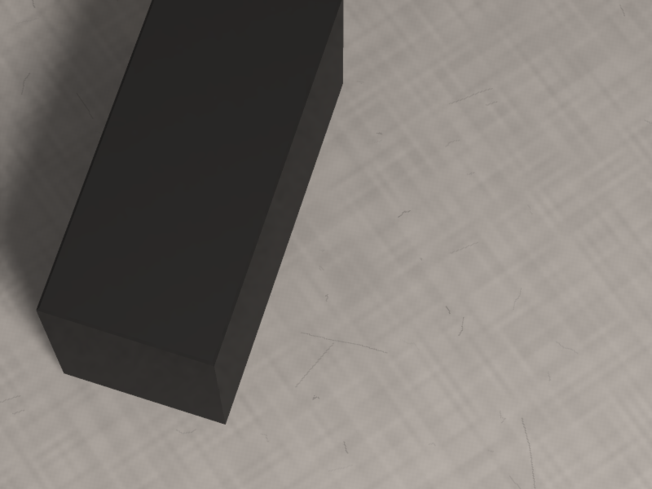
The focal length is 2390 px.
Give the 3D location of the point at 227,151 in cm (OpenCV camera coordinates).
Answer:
(-2.8, -2.6, 67.7)

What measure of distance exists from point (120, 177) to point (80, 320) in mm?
43

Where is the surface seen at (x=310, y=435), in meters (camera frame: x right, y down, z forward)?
(-0.005, 0.058, 0.727)

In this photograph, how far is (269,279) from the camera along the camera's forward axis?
72.4 cm

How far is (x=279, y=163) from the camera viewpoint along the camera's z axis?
2.219ft

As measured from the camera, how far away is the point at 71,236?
67.0 cm

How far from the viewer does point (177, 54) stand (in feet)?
2.252

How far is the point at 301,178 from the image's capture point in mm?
729

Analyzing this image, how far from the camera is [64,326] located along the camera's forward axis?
0.672 m

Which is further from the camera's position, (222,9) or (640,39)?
(640,39)

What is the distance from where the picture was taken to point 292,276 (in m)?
0.742

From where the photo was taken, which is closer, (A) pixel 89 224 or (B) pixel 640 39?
(A) pixel 89 224

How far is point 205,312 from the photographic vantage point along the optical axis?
2.176ft

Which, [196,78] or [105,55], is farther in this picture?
[105,55]

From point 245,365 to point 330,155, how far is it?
73 mm

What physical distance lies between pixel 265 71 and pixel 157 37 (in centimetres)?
3.3
